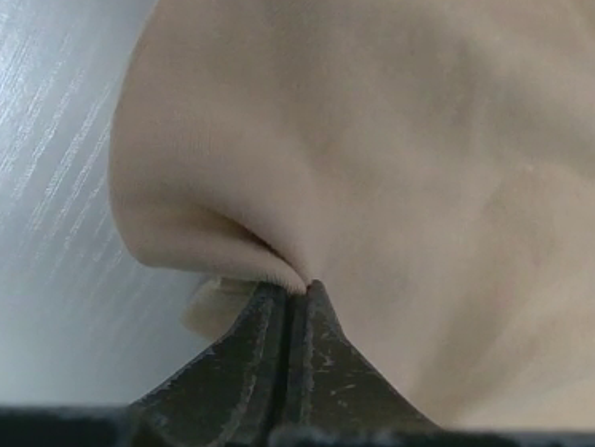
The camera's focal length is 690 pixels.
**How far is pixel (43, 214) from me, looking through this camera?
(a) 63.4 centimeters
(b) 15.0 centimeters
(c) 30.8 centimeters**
b

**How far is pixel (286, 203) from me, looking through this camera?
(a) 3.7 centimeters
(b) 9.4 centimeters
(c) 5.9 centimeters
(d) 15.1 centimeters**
d

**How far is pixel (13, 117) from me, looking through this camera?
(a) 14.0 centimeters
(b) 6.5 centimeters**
a

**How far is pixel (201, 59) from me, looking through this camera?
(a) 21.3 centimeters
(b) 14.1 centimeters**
b

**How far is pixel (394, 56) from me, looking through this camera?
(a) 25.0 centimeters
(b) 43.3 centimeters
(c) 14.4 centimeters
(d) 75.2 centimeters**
c

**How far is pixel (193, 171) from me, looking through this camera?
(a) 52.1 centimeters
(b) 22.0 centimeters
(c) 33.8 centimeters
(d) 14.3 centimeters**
d

